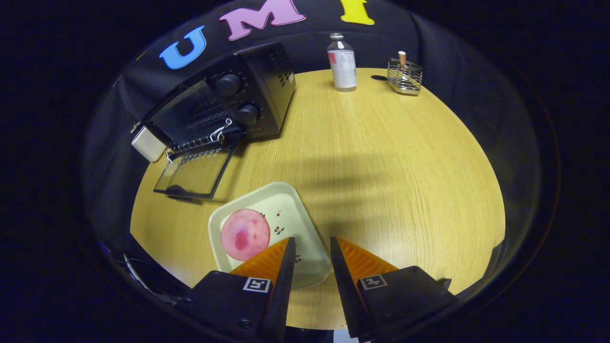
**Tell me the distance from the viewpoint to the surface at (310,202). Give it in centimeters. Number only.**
20.1

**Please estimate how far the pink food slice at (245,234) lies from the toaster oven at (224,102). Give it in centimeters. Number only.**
22.4

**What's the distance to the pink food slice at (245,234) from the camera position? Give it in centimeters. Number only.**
19.2

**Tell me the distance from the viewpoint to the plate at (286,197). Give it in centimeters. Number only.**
21.2

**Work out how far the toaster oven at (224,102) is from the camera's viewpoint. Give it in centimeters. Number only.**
18.3

